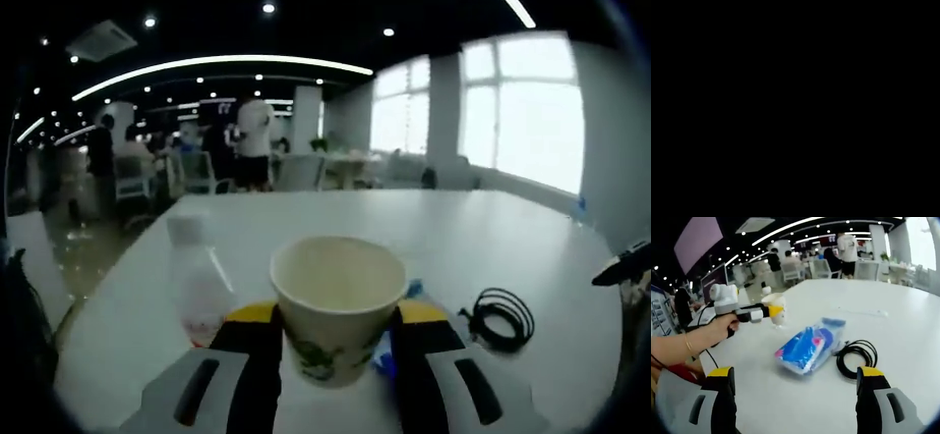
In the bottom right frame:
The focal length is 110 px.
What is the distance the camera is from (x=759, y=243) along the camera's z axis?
4035 millimetres

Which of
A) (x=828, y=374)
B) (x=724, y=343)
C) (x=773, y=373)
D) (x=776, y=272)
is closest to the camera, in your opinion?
(x=828, y=374)

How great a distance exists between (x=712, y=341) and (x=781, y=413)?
224 millimetres

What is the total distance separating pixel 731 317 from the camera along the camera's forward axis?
223 millimetres

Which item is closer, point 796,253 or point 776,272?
point 796,253

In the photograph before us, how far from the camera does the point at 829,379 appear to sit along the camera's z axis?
0.22 meters

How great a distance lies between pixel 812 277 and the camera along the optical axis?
337.7cm

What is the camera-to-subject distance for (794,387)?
227mm

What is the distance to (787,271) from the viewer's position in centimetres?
268.2

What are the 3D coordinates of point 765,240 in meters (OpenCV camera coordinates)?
(-1.470, -4.141, 3.986)

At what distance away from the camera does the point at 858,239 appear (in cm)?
343.3

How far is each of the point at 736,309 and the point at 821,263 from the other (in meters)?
2.32

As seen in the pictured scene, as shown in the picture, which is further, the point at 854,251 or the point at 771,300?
the point at 854,251

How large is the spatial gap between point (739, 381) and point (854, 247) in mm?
2669

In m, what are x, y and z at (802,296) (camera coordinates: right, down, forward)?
(0.046, -0.191, 0.699)

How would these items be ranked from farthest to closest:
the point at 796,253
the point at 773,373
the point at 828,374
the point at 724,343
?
the point at 796,253, the point at 724,343, the point at 773,373, the point at 828,374

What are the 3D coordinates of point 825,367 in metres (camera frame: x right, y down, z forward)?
(0.077, 0.106, 0.256)

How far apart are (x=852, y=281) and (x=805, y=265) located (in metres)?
2.80

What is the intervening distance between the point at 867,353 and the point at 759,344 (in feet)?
1.17

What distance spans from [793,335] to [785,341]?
0.118ft

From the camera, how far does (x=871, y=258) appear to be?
3.66 meters

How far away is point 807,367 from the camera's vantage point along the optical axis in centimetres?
24.3

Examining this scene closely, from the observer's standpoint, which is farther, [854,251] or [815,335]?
[854,251]
